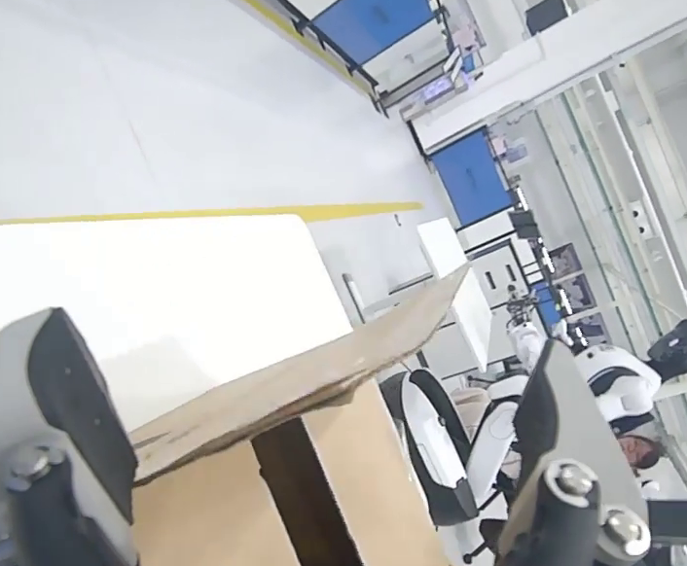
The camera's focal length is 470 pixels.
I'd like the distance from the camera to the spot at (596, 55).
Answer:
~517.4 centimetres
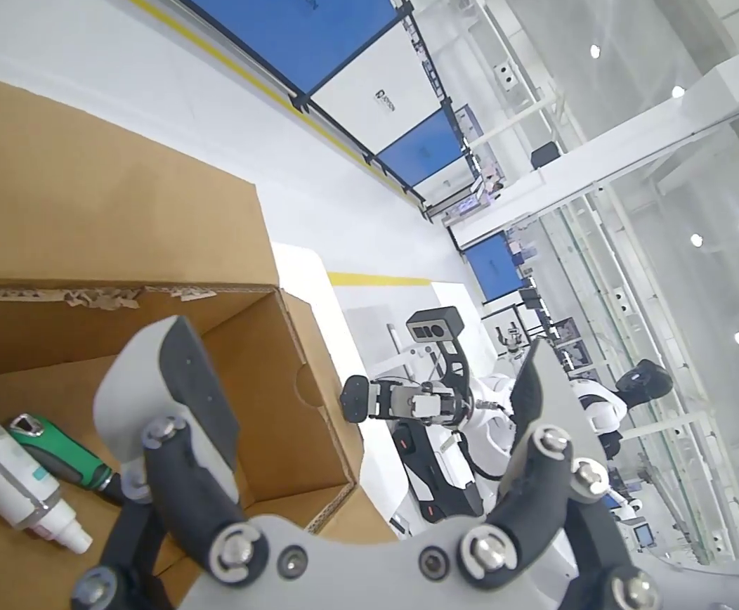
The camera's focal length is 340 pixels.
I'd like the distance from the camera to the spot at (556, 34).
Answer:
~506.9 centimetres
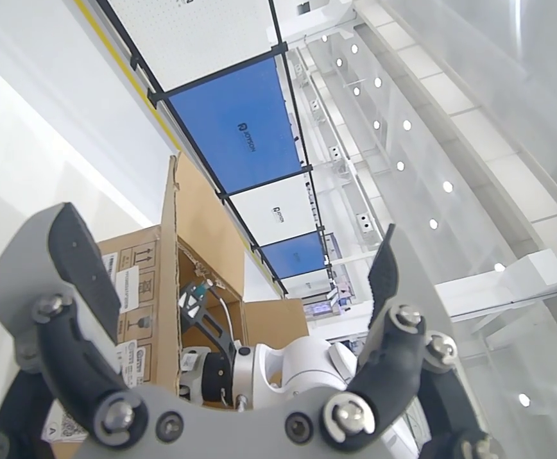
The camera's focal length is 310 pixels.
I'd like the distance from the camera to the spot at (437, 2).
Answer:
~530.9 centimetres
